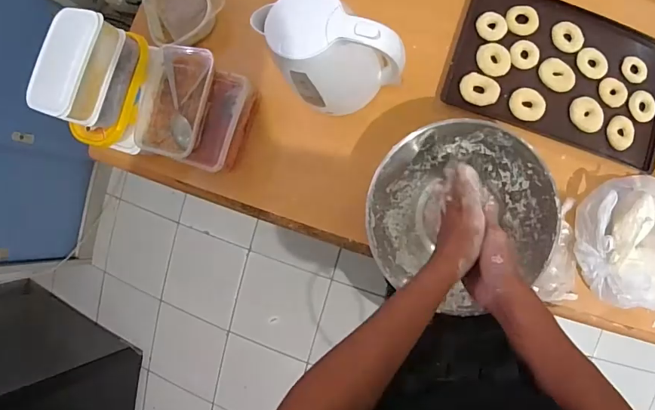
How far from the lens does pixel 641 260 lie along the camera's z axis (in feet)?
1.91

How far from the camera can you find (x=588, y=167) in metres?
0.65

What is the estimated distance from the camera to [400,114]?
0.72m

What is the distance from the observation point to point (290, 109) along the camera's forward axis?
0.77 m

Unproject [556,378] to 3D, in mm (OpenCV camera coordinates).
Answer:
(227, 177, 404)

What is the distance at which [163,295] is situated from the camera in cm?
163.7

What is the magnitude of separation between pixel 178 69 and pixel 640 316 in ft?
2.78

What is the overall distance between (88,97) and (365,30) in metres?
0.40

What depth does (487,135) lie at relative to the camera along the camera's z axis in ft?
2.06

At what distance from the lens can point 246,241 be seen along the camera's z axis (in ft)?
5.06

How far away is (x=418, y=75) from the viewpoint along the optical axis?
723 millimetres

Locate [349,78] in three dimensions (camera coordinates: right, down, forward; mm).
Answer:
(31, -195, 697)

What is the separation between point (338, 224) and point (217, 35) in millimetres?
421

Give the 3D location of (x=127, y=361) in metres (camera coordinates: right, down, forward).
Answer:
(-0.785, 0.586, 1.602)

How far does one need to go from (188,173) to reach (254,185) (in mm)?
134

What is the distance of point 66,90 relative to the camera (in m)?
0.55
